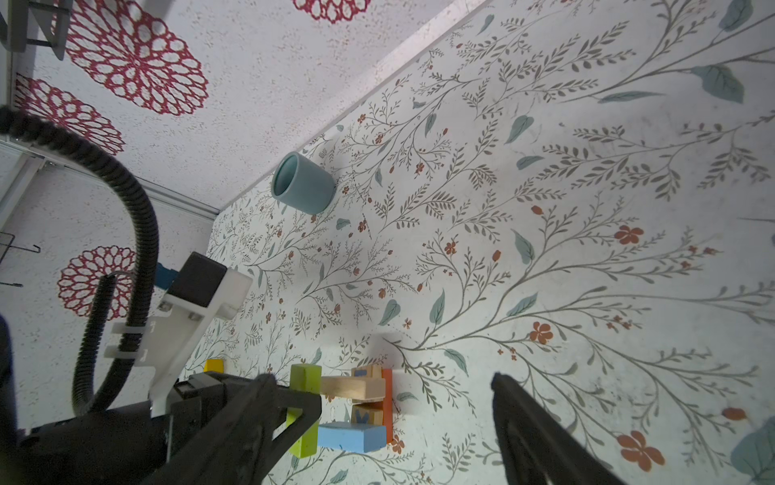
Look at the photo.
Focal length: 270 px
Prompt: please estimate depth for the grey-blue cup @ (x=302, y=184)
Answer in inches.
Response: 15.9 in

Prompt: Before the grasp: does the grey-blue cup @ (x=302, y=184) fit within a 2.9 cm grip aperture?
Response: No

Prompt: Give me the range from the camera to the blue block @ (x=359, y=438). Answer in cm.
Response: 21.6 cm

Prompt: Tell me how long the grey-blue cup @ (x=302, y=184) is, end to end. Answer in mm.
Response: 101 mm

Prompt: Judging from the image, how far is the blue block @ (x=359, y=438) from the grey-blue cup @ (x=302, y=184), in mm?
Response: 309 mm

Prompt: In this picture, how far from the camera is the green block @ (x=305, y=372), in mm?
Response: 231 mm

